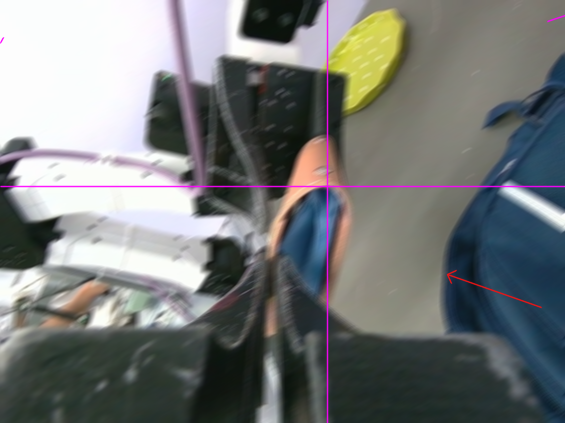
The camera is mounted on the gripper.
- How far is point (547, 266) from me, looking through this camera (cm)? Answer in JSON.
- {"answer_cm": 22.5}
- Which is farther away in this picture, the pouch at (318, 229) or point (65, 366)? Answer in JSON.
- {"answer": "pouch at (318, 229)"}
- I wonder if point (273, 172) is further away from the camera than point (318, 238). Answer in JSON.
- {"answer": true}
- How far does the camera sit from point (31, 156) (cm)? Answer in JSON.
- {"answer_cm": 35.5}
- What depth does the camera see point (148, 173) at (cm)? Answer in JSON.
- {"answer_cm": 36.0}
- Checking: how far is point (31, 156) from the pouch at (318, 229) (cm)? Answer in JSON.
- {"answer_cm": 35.1}
